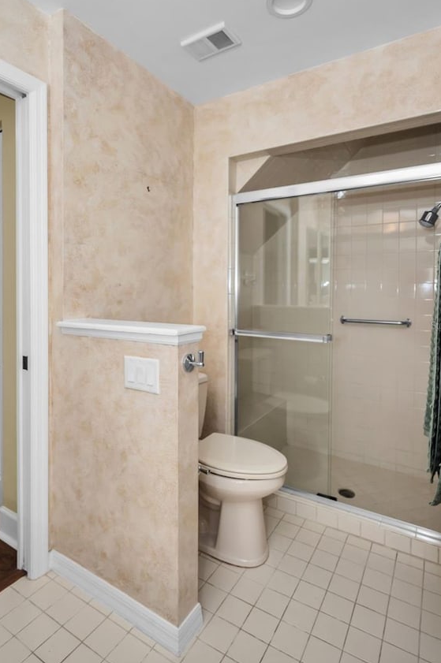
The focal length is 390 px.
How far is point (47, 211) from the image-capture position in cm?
163

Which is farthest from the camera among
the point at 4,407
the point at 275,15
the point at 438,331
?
the point at 4,407

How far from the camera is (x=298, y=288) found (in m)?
2.25

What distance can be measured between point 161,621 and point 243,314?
153 centimetres

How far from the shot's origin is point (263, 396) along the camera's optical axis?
2405 mm

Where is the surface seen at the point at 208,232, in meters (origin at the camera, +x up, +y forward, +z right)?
(0.61, 2.37, -0.07)

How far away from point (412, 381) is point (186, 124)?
212 centimetres

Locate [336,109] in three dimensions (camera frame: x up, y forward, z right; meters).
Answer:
(1.10, 1.91, 0.58)

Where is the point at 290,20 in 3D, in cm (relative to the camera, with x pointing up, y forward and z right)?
(133, 164, 30)

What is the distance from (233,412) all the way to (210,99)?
1.88m

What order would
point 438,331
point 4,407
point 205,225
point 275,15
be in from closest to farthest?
point 438,331
point 275,15
point 4,407
point 205,225

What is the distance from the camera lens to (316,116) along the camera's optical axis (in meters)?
1.97

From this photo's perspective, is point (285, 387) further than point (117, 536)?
Yes

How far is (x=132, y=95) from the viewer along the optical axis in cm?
193

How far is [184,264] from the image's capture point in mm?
2365

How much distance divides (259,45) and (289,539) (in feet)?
7.89

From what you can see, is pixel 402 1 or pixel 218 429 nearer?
pixel 402 1

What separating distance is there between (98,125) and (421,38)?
58.7 inches

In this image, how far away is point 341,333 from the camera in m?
2.65

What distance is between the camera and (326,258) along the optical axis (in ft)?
7.19

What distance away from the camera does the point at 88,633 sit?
1.44 m

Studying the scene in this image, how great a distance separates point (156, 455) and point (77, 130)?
1.38 meters
